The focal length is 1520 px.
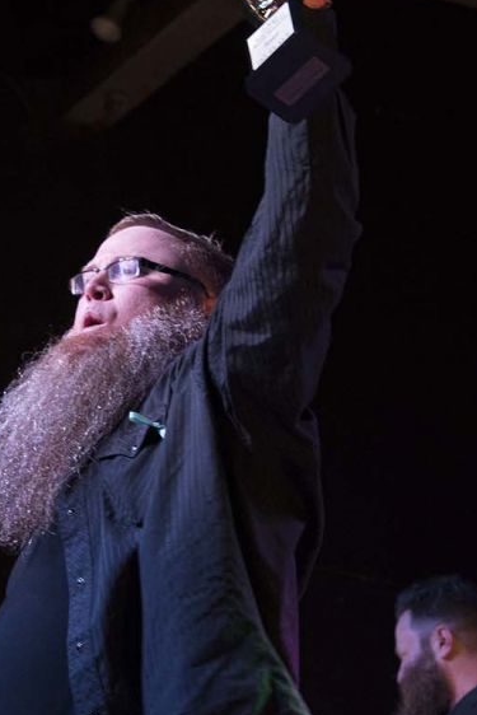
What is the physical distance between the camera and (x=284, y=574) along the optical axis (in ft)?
6.48

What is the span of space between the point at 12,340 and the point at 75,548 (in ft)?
15.8

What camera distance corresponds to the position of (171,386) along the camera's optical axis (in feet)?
6.92

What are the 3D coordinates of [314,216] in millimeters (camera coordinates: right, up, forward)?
(97, 179, 1946)

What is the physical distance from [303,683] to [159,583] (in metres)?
4.58

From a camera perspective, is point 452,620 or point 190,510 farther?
point 452,620

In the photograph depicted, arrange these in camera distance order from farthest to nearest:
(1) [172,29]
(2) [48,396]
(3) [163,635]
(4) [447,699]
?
1. (1) [172,29]
2. (4) [447,699]
3. (2) [48,396]
4. (3) [163,635]

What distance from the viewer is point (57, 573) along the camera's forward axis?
6.68 feet

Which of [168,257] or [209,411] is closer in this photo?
[209,411]

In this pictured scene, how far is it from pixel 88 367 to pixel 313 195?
1.82 ft

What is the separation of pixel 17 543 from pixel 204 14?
4.13 meters

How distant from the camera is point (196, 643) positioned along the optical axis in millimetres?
1774

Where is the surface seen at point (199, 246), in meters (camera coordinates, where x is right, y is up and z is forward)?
(-0.07, 0.19, 2.61)

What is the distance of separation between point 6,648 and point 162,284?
733 mm

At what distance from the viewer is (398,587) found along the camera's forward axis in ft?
21.8

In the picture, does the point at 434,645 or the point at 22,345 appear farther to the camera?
the point at 22,345

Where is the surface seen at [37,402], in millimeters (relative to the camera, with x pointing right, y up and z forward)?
(-312, -70, 2343)

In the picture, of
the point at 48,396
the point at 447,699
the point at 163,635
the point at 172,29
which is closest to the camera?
the point at 163,635

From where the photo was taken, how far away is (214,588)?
1810mm

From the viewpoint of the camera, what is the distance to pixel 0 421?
2.52 meters

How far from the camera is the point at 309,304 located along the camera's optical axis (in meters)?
1.92

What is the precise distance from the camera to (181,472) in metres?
1.93

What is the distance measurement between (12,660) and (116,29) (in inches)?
210
